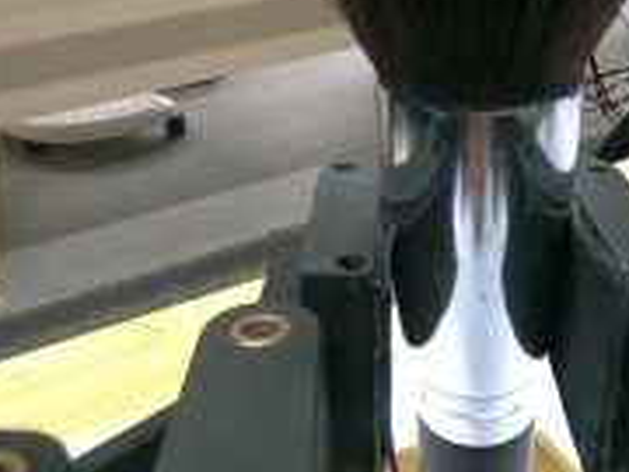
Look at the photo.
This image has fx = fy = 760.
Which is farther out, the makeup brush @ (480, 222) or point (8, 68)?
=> Point (8, 68) is farther.
